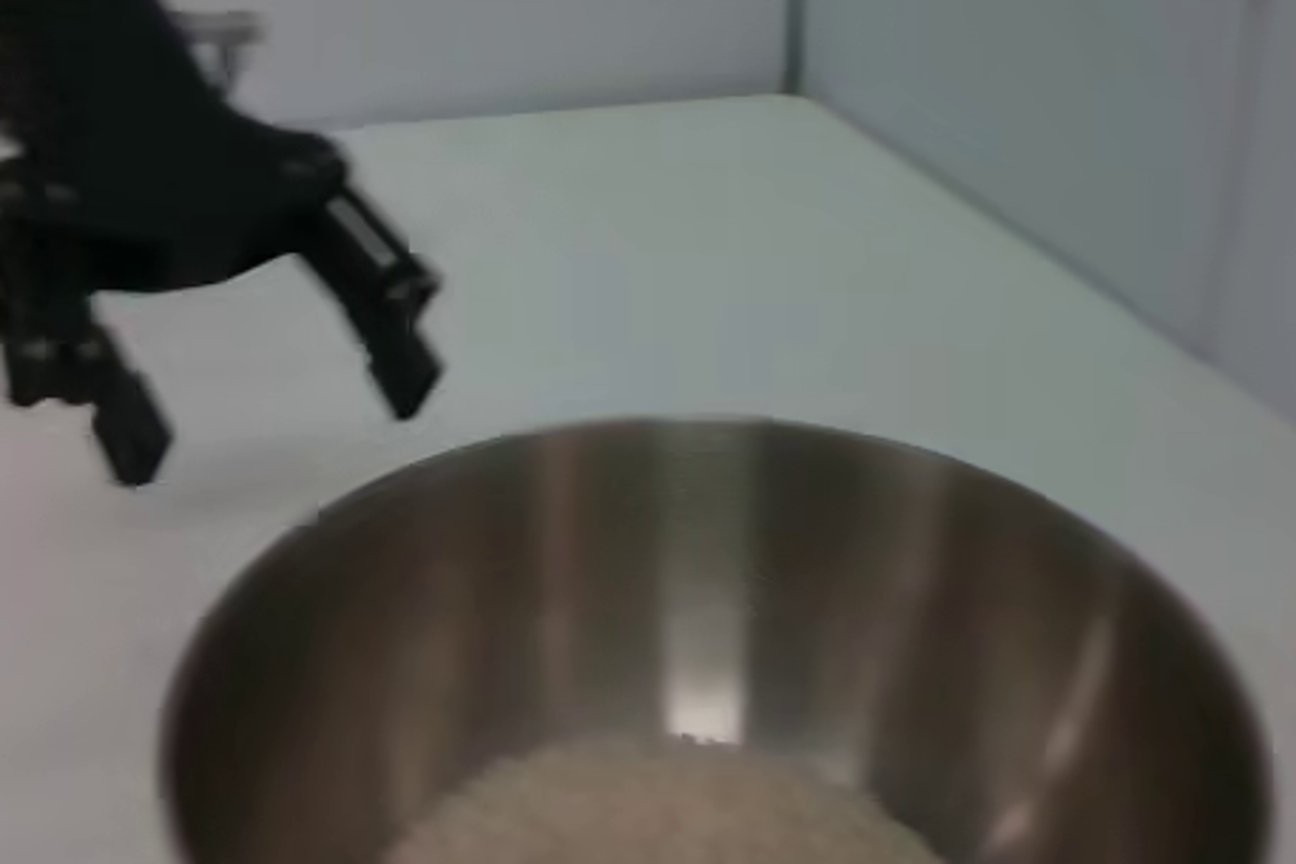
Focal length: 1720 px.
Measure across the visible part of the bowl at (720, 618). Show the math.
Physical size ≈ 22.6 cm
Edge pixels: (186, 653), (1223, 653)
Apparent size = 1223 − 186 = 1037 px
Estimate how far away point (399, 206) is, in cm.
82.2
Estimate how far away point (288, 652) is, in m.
0.403
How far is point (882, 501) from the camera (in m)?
0.463
